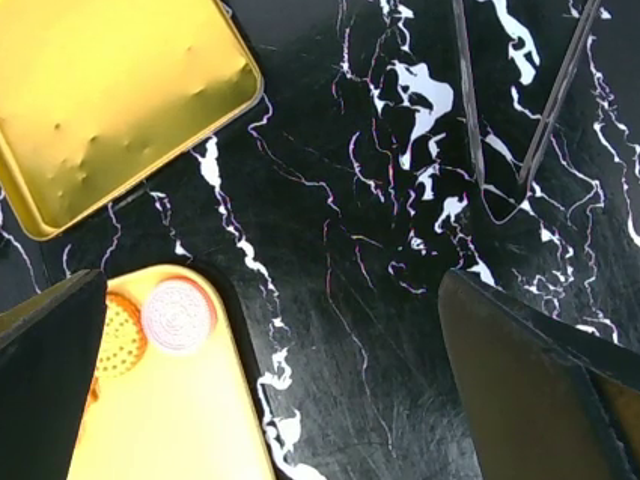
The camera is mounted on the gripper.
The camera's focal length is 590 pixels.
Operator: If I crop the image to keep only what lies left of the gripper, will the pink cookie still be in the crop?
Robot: Yes
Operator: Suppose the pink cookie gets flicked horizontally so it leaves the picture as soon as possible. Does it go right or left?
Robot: Left
